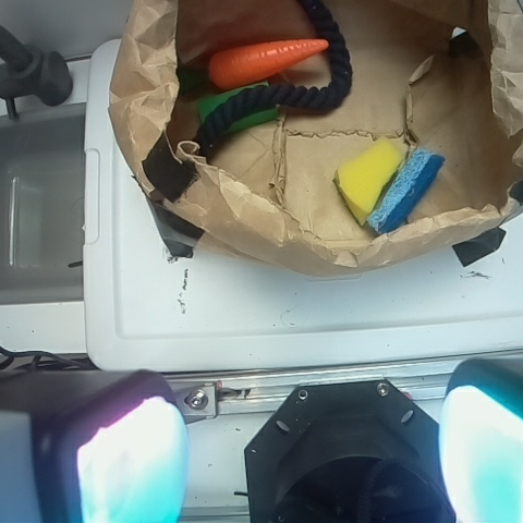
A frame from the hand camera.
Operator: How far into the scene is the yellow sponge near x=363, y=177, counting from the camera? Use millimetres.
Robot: 275 mm
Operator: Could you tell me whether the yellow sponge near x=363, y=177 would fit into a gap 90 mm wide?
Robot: yep
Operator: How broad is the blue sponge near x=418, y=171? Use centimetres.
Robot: 2.3 cm
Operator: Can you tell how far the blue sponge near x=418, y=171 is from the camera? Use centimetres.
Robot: 25.9 cm
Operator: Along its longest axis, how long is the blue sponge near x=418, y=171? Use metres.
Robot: 0.067 m
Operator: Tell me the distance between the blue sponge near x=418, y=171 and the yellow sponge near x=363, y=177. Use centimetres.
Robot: 4.1 cm
